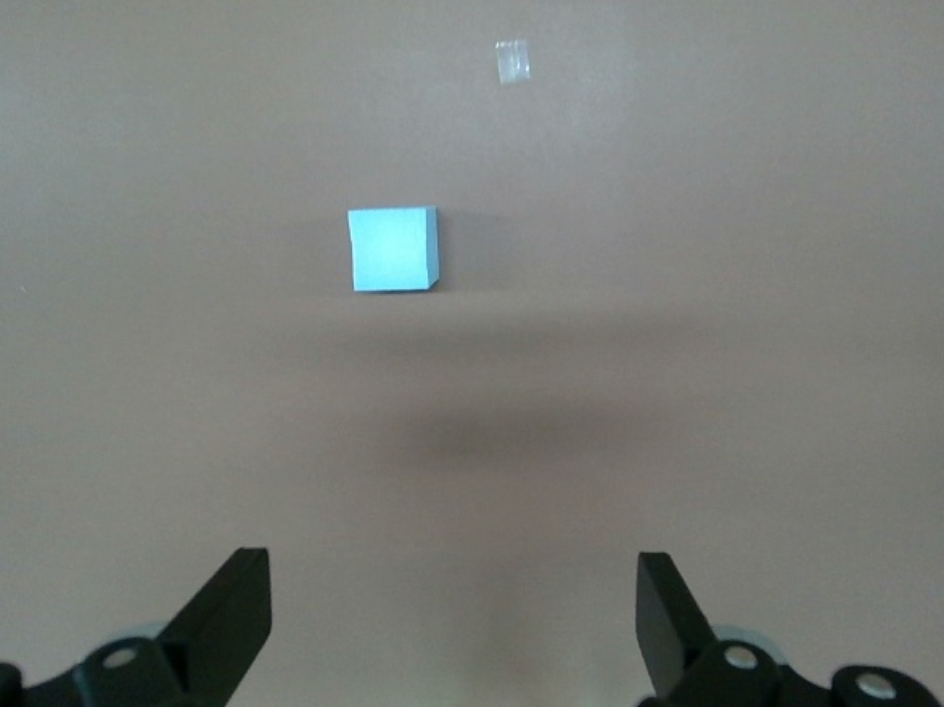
Taken left-right from the claw, the blue cube is located 7cm left.
To line the gripper up with the blue cube in its own frame, it must move 9cm up.
Depth-wise, along the approach, the blue cube lies in front of the fingers by 33cm.
